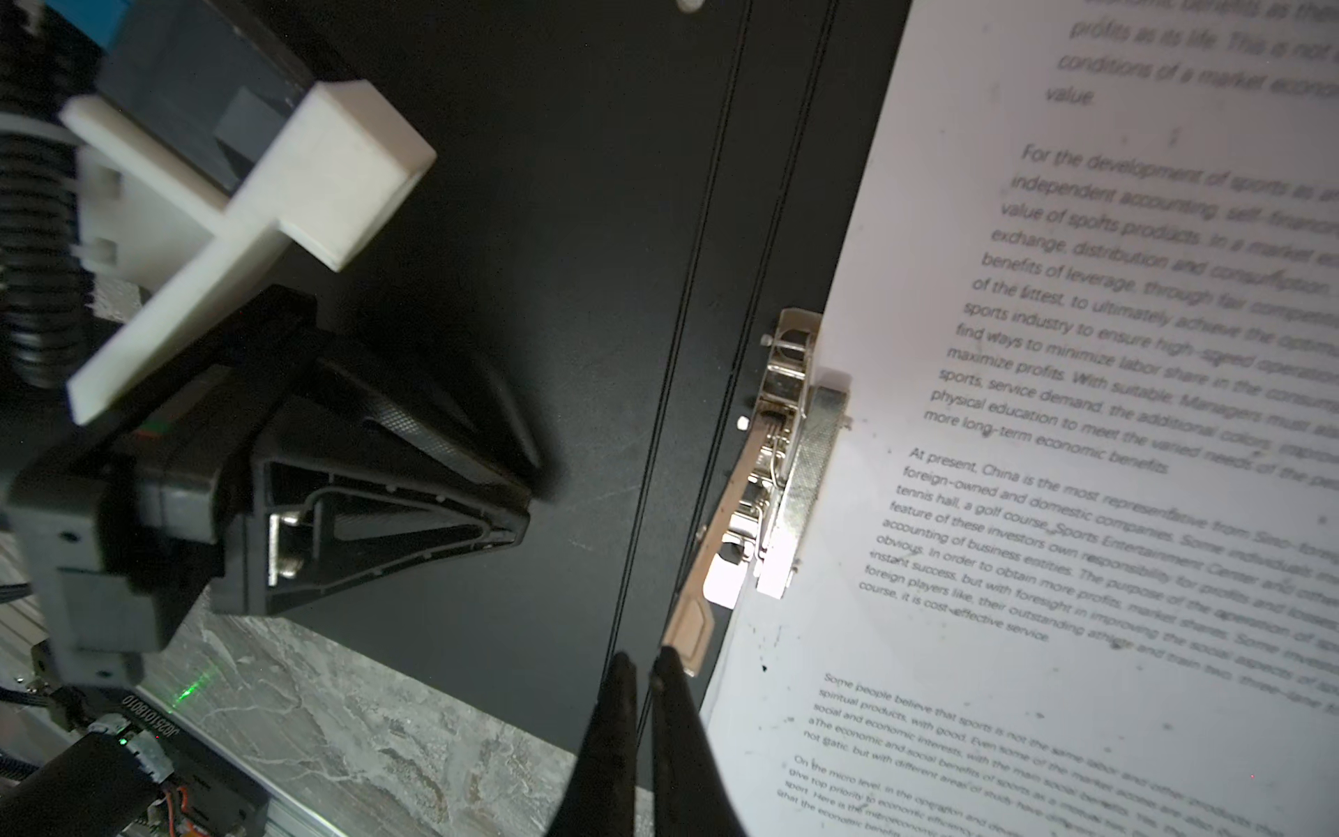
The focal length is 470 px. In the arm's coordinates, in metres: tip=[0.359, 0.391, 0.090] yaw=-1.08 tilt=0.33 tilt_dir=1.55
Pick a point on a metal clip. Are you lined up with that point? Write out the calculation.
Metal clip: pixel (789, 465)
Going straight down, the gripper lands at: (694, 503)
Error right in the picture: about 0.030 m
Error up in the picture: about 0.017 m
Picture right, in the arm's axes = (cos(yaw), sin(yaw)) = (cos(-1.08), sin(-1.08)) = (0.471, -0.882)
Picture up, in the arm's axes = (-sin(yaw), cos(yaw)) = (0.882, 0.471)
Move = error right * picture right + error up * picture up = 0.030 * (0.471, -0.882) + 0.017 * (0.882, 0.471) = (0.029, -0.018) m
Target = tip + move = (0.359, 0.391) + (0.029, -0.018) = (0.388, 0.373) m
Length of the move = sqrt(0.029^2 + (-0.018)^2) = 0.034 m
Lined up (within 0.02 m)? 0.034 >= 0.02, so no
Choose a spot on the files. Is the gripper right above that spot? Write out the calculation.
Files: pixel (1086, 434)
Going straight down, the gripper lands at: (694, 503)
Error right in the picture: about 0.102 m
Error up in the picture: about 0.034 m
Picture right, in the arm's axes = (cos(yaw), sin(yaw)) = (cos(-1.08), sin(-1.08)) = (0.471, -0.882)
Picture up, in the arm's axes = (-sin(yaw), cos(yaw)) = (0.882, 0.471)
Move = error right * picture right + error up * picture up = 0.102 * (0.471, -0.882) + 0.034 * (0.882, 0.471) = (0.078, -0.074) m
Target = tip + move = (0.359, 0.391) + (0.078, -0.074) = (0.437, 0.317) m
Length of the move = sqrt(0.078^2 + (-0.074)^2) = 0.108 m
Lined up (within 0.02 m)? 0.108 >= 0.02, so no
